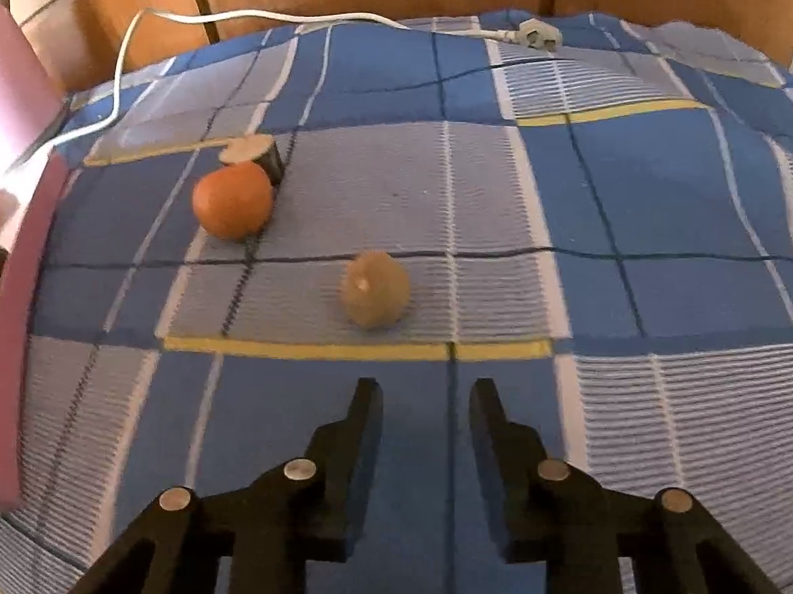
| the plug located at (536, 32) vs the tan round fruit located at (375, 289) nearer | tan round fruit |
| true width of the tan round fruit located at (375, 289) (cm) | 2.6 |
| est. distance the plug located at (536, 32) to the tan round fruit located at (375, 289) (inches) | 10.6 |
